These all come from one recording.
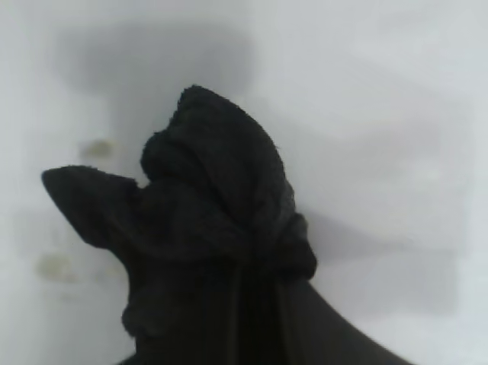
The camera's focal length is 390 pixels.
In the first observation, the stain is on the left.
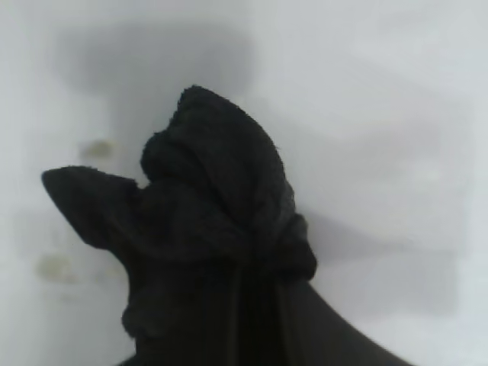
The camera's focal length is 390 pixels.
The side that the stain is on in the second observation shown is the left.
